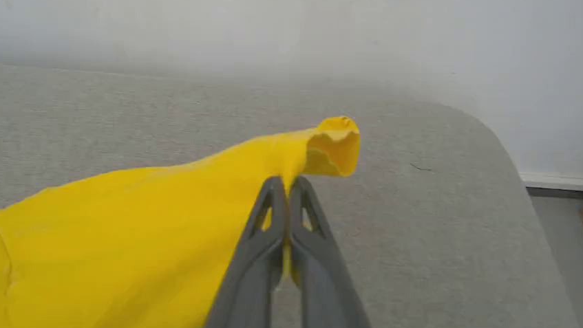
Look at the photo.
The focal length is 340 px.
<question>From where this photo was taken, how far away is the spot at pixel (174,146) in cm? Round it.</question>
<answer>That's 28 cm.</answer>
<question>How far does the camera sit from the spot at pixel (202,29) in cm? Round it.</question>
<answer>The spot at pixel (202,29) sits about 40 cm away.</answer>
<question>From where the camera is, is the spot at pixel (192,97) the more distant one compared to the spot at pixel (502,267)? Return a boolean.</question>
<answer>true</answer>
